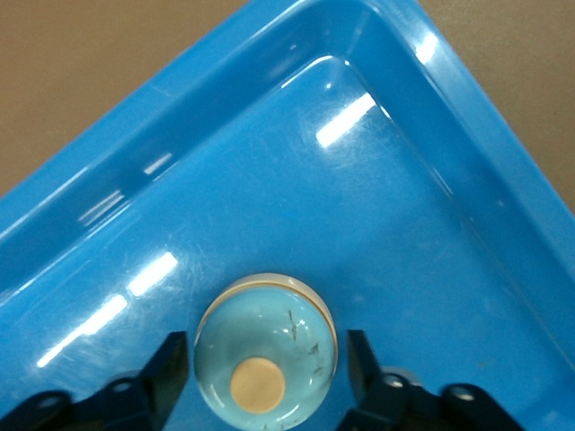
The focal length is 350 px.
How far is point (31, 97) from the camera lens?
0.553 ft

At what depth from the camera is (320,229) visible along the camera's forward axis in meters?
0.17

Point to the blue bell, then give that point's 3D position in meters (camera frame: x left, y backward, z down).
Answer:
(266,351), at (0.009, -0.130, 0.050)

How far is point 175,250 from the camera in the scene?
16.8 centimetres

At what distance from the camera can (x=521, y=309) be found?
162 millimetres

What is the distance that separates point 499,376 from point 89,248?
20.8 centimetres

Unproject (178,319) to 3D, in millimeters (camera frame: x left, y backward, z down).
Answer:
(54, -169, 50)

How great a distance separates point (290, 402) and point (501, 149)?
0.13 meters

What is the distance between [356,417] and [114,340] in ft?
0.44

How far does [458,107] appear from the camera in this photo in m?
0.13

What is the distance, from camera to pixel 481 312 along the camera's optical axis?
16.4 centimetres

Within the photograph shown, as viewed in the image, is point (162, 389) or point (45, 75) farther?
point (45, 75)

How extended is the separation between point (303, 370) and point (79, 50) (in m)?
0.18

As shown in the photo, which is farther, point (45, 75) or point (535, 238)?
point (45, 75)

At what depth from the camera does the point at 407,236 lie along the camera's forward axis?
164 mm

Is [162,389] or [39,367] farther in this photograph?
[39,367]

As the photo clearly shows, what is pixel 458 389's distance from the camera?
0.336 feet

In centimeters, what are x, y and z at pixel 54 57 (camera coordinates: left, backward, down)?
(11.4, -16.7, -7.8)

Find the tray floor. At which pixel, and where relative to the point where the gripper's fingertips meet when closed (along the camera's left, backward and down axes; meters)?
(296,206), offset (-0.014, -0.002, -0.065)
